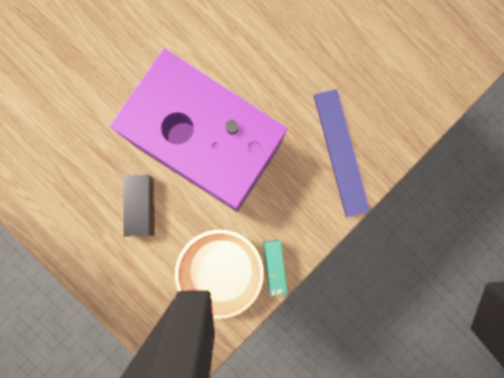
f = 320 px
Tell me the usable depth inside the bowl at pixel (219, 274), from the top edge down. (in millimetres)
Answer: about 25 mm
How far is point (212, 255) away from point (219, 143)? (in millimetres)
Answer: about 121 mm
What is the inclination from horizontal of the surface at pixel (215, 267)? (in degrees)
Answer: about 0 deg
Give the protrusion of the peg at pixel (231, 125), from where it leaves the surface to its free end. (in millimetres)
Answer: about 8 mm
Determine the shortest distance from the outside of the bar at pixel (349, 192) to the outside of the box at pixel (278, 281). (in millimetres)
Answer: about 80 mm
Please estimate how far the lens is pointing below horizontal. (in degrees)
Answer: about 82 deg
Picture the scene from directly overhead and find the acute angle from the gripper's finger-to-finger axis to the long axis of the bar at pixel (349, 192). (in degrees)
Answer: about 77 deg
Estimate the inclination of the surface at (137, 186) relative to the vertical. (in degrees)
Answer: about 90 deg
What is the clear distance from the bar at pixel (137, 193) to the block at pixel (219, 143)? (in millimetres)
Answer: about 17 mm
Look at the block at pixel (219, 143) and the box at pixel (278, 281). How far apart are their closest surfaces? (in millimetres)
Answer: about 41 mm
